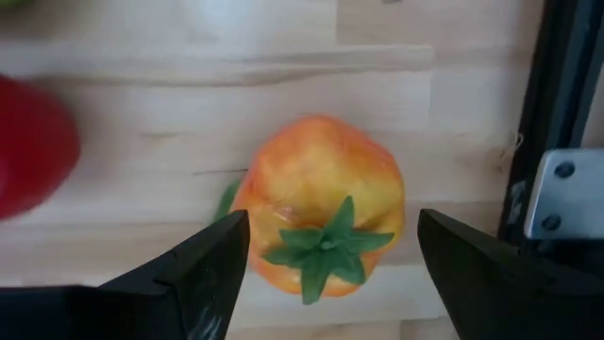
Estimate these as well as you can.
Q: Seen from the camera, which is farther off, pixel [569, 63] or the green stem near [327, 246]?
A: Pixel [569, 63].
Q: I want to know how far pixel [195, 92] is from the camera.
A: ~16.0 centimeters.
Q: Depth of pixel [470, 142] minus depth of pixel [7, 127]?
A: ~6.0 centimeters.
Q: Length of the straight line joining the green stem near [327, 246] and pixel [73, 157]?
A: ~13.0 centimeters.
Q: I need the actual distance from pixel [340, 269] to pixel [470, 142], not the on-screen one.
A: ~11.3 centimeters.
Q: depth check: pixel [73, 157] vs pixel [340, 269], which is farther
A: Pixel [73, 157].
Q: Work out how far pixel [427, 134] is from the camera's viewpoint.
A: ~17.2 centimeters.
